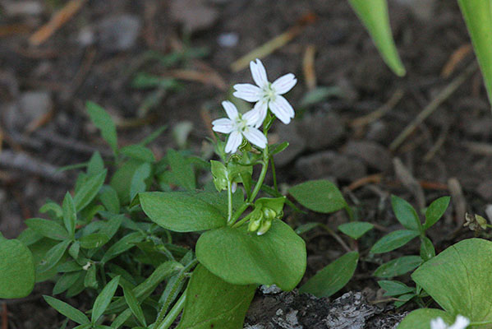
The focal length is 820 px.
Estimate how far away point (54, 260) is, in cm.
23.5
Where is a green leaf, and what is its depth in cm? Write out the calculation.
Location: (254, 255)
Endpoints: (196, 250), (305, 260)
Size in the image = √((305 - 196)² + (260 - 250)²) = 109 px
True size ≈ 2.8 cm
Distance from the camera = focal length × true size / size in the image = 820 × 2.8 / 109 = 21.1 cm
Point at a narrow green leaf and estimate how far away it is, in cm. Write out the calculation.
Location: (332, 276)
Endpoints: (300, 292), (358, 257)
Size in the image = √((358 - 300)² + (292 - 257)²) = 68 px
True size ≈ 2.0 cm
Distance from the camera = focal length × true size / size in the image = 820 × 2.0 / 68 = 24.1 cm
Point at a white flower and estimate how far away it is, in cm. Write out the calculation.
Location: (267, 94)
Endpoints: (250, 67), (293, 117)
Size in the image = √((293 - 250)² + (117 - 67)²) = 66 px
True size ≈ 1.7 cm
Distance from the camera = focal length × true size / size in the image = 820 × 1.7 / 66 = 21.1 cm
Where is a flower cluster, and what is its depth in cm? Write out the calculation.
Location: (259, 109)
Endpoints: (225, 150), (288, 73)
Size in the image = √((288 - 225)² + (150 - 73)²) = 99 px
True size ≈ 2.6 cm
Distance from the camera = focal length × true size / size in the image = 820 × 2.6 / 99 = 21.5 cm
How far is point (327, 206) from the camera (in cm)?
25.3
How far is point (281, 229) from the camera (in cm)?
21.7
